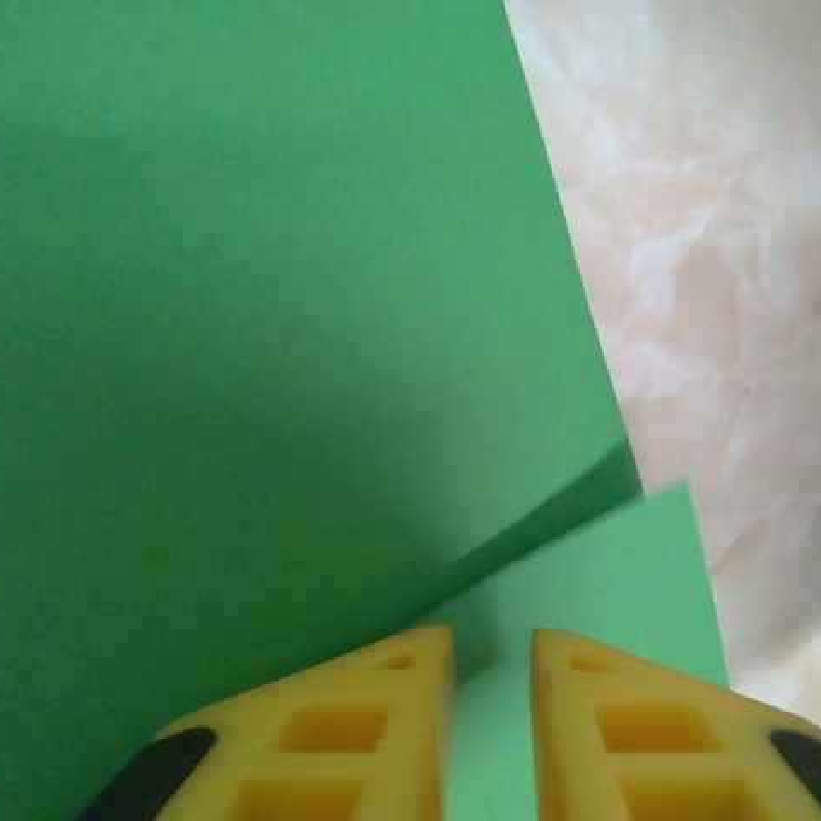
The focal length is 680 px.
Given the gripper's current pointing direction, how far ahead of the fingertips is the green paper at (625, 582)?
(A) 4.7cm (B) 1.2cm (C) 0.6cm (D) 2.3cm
D
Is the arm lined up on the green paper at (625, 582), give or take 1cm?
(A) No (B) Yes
A
